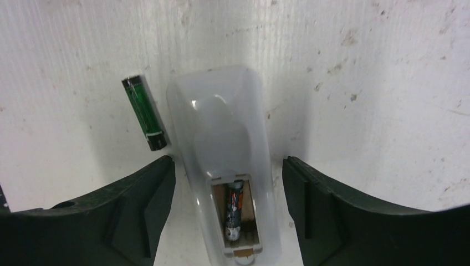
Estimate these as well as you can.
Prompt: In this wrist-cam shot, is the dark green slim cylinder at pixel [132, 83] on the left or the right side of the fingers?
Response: Left.

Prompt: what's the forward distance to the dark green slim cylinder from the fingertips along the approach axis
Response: 20 mm.

